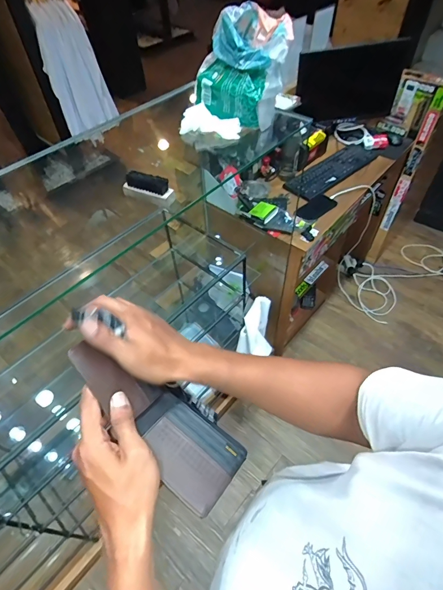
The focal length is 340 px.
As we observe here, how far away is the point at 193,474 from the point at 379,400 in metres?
0.215

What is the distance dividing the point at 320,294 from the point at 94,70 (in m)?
2.026

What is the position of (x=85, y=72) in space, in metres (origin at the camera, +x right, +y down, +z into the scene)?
(-0.867, -1.422, 2.196)

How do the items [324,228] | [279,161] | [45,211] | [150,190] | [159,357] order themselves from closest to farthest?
[159,357] → [150,190] → [324,228] → [279,161] → [45,211]

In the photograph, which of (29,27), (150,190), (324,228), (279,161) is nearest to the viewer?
(150,190)

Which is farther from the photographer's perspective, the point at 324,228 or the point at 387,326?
the point at 387,326

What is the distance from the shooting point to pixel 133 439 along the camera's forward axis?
1.105 ft

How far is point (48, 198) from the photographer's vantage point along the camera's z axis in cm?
259.5

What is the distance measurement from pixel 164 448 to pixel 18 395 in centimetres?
143.0

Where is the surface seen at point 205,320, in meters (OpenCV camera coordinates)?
(-0.073, 0.116, 1.554)

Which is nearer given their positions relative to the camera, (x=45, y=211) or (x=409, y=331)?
(x=409, y=331)

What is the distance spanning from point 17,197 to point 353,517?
280.3 centimetres

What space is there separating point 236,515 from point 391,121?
179.7 centimetres

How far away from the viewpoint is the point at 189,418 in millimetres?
398

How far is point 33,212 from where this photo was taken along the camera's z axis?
255.6 centimetres

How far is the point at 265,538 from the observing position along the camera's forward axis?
0.370 meters

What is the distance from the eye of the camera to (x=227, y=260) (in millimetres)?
1463

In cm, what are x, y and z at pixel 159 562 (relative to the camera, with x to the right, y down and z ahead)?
(-22.2, 95.0, 122.2)

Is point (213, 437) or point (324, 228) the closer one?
point (213, 437)

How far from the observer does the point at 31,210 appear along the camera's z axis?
2.534m

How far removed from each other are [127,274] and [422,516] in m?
1.964

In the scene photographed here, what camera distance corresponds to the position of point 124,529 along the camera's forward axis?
310 mm

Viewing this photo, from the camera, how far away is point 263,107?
2.547ft
